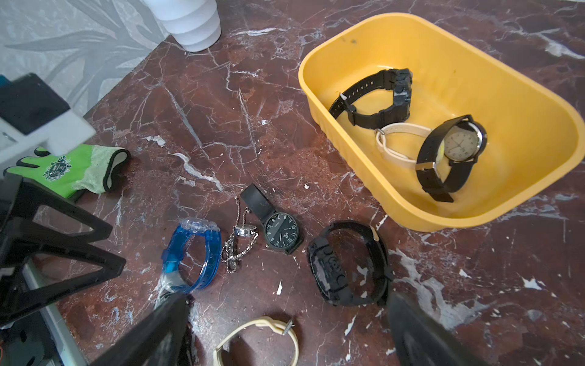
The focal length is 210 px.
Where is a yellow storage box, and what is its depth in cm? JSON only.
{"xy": [462, 81], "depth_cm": 23.2}
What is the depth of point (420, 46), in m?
0.26
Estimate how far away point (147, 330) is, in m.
0.07
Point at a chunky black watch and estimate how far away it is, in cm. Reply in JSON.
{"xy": [393, 115], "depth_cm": 23.9}
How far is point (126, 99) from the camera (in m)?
0.42
